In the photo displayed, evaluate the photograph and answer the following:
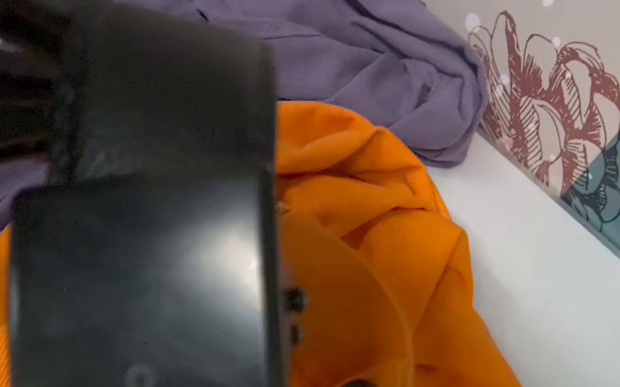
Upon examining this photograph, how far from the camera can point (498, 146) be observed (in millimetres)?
570

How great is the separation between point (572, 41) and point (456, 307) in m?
0.325

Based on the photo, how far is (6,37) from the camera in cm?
8.1

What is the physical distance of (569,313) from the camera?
1.311 feet

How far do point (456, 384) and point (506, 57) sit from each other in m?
0.371

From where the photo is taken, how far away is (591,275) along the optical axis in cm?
43.3

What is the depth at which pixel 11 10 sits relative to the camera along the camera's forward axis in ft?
0.254

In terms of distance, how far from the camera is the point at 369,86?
413 millimetres

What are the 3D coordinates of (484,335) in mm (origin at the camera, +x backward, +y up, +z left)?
(-289, -84, -110)

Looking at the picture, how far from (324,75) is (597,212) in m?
0.332

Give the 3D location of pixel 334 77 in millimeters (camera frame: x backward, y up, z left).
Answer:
(-404, 86, -21)

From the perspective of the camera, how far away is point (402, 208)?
29.8 cm

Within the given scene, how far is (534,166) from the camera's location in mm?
544

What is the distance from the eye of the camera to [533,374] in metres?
0.353

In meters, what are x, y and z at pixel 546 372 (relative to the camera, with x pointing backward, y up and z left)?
(-0.357, -0.132, -0.186)
